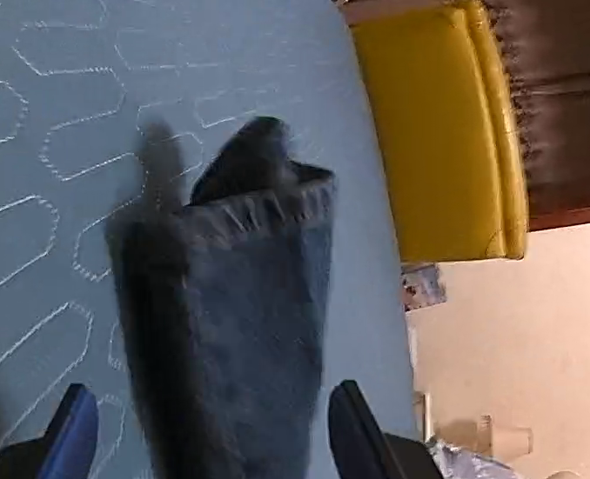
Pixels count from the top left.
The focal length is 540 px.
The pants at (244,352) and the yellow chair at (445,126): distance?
Approx. 1.54 m
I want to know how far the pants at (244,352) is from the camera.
Approx. 0.18 m
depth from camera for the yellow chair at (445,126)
Approx. 1.59 m
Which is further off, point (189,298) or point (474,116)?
Point (474,116)
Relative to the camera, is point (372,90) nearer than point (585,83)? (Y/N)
Y
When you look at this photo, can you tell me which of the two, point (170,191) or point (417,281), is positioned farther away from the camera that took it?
Point (417,281)
